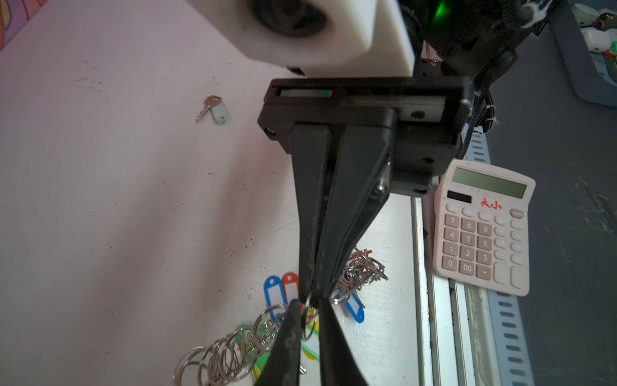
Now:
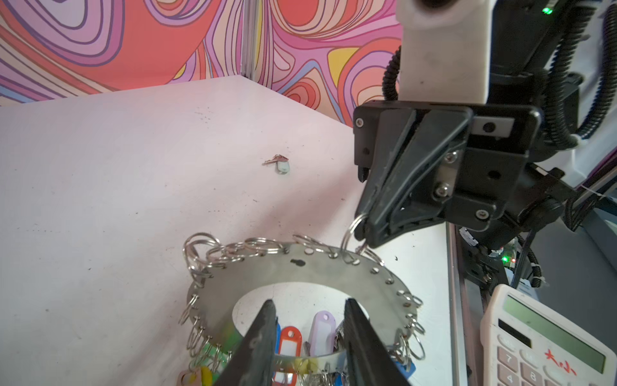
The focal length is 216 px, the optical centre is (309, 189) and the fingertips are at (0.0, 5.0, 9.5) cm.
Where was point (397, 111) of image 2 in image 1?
[309, 132]
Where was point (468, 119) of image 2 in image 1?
[388, 141]
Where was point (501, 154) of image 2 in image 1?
[431, 146]
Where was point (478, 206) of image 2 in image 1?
[415, 186]
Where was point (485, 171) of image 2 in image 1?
[418, 157]
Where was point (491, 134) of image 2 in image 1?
[422, 120]
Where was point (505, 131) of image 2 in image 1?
[436, 116]
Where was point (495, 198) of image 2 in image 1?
[431, 174]
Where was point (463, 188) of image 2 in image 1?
[401, 168]
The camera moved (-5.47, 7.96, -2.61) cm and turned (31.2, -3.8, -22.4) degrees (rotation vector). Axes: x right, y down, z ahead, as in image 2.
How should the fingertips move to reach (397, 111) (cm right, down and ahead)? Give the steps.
Match in image 1: (309, 132)
Lens distortion: small
With the camera's turn undone = (309, 132) rotated by (-31.2, 3.8, 22.4) degrees = (322, 257)
Disparity in y = 257 - 111 = 146 px
Pixels from centre = 257 - 189 = 68 px
Depth = (focal length * move down - pixels from centre * move ahead) / disparity = (216 * 7.96 - 68 * (-2.61)) / 146 = (1719.36 - (-177.48)) / 146 = 1896.84 / 146 = 13.0 cm
Right of the camera: about 5.3 cm
Down from the camera: about -4.4 cm
From the fingertips = (right, down, depth) - fingertips = (5.3, -4.4, 13.0) - (0.0, 5.0, 9.5) = (5.3, -9.4, 3.5) cm
If I closed now, would that point be between the fingertips? no
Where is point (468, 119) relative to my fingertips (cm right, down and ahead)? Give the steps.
Match in image 1: (388, 141)
Lens distortion: small
With the camera's turn undone = (388, 141) rotated by (-31.2, 3.8, 22.4) degrees = (400, 301)
Disparity in y = 301 - 119 = 182 px
Pixels from centre = 301 - 189 = 112 px
Depth = (focal length * move down - pixels from centre * move ahead) / disparity = (216 * 7.96 - 112 * (-2.61)) / 182 = (1719.36 - (-292.32)) / 182 = 2011.68 / 182 = 11.1 cm
Right of the camera: about 8.2 cm
Down from the camera: about -3.3 cm
From the fingertips = (right, down, depth) - fingertips = (8.2, -3.3, 11.1) - (0.0, 5.0, 9.5) = (8.2, -8.3, 1.6) cm
If I closed now, would that point be between the fingertips? no
